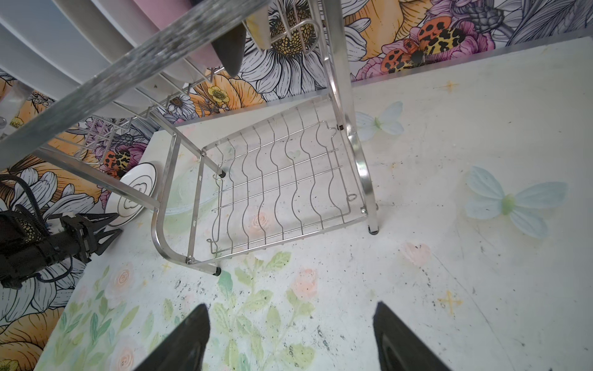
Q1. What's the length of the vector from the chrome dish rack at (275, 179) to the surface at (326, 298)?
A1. 23.9 cm

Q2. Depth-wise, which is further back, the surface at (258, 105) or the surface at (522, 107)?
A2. the surface at (258, 105)

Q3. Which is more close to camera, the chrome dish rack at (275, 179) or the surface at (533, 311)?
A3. the surface at (533, 311)

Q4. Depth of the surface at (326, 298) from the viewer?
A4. 32.4 cm

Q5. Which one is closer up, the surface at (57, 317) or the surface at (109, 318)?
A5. the surface at (109, 318)

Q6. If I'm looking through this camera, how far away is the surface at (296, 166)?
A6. 44.8 cm

